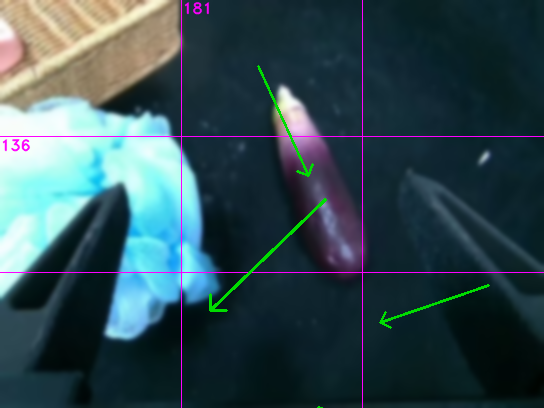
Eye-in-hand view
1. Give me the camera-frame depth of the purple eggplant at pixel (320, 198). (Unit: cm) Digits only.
26.2
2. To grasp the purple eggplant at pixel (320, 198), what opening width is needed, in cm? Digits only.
3.8
